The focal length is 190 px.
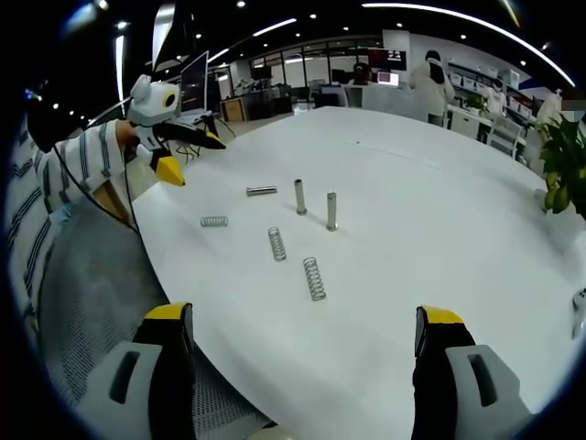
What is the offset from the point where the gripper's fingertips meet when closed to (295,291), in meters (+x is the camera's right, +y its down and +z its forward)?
(-0.010, 0.015, 0.088)

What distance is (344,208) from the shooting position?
1.028 feet

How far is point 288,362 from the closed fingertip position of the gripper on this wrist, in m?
0.079

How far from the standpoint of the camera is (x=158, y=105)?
0.185 metres

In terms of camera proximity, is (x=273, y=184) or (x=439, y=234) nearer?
(x=439, y=234)

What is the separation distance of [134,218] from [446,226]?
0.750m

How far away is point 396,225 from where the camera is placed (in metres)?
0.272

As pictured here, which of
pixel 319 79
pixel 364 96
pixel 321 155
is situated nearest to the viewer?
pixel 321 155

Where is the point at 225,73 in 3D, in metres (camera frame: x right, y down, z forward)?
(-2.327, -4.666, 4.340)

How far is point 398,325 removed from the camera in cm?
16.5

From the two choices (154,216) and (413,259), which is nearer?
(413,259)

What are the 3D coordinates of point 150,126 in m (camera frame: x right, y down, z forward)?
(-0.227, -0.148, 0.199)

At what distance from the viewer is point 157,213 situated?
378mm

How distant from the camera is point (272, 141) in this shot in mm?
614

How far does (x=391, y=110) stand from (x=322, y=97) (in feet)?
12.911

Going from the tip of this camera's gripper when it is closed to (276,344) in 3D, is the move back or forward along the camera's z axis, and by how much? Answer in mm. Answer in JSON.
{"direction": "forward", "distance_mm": 43}

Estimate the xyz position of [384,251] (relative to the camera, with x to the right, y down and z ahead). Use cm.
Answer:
(11.1, 3.7, 24.0)

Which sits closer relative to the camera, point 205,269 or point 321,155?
point 205,269

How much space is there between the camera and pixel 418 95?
880mm

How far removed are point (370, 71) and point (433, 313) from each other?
2373 millimetres

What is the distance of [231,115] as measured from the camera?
449.6cm

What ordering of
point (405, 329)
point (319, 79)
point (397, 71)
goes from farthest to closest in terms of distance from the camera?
point (319, 79), point (397, 71), point (405, 329)

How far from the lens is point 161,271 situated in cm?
24.8

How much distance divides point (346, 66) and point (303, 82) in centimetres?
137.1

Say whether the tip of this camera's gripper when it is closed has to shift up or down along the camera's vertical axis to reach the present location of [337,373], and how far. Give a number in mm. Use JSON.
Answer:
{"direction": "down", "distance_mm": 78}

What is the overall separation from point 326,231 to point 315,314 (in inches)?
4.96

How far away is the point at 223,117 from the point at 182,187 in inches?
214.59
